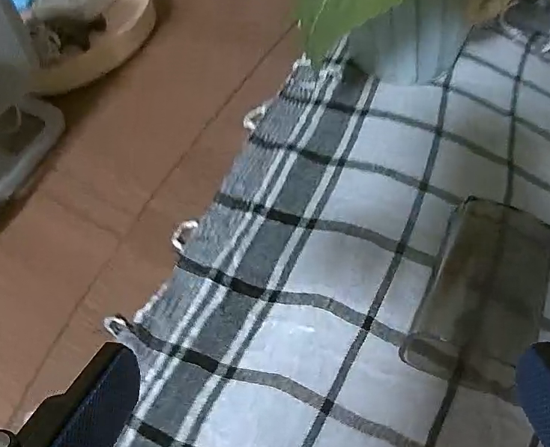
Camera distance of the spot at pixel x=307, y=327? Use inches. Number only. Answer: 10.3
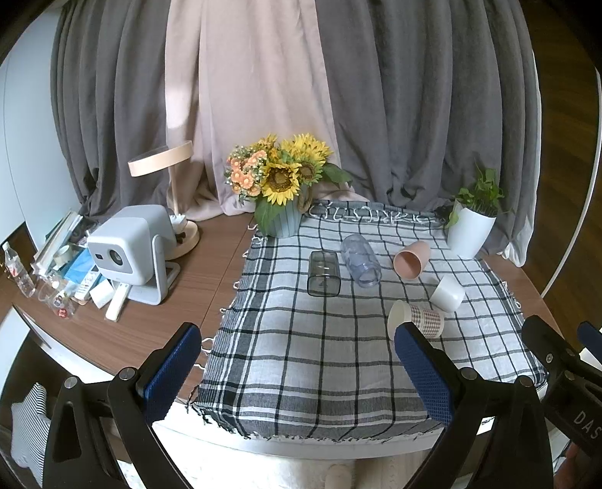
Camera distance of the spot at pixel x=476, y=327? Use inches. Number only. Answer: 15.0
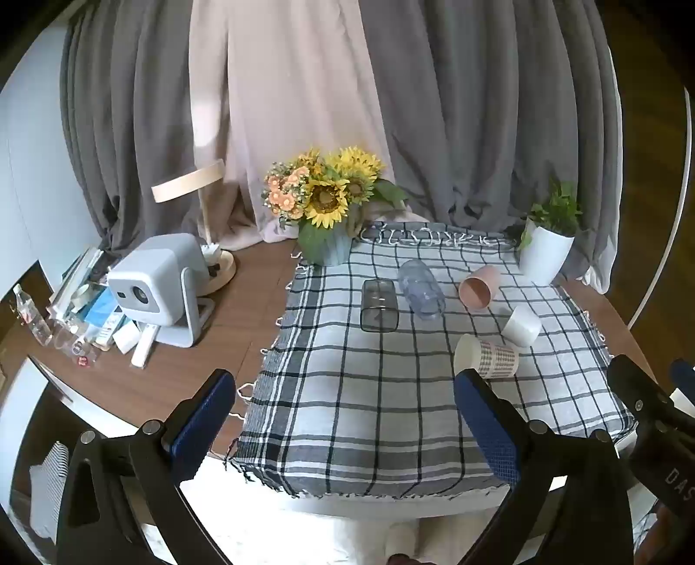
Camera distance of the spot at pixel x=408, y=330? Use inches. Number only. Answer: 18.5
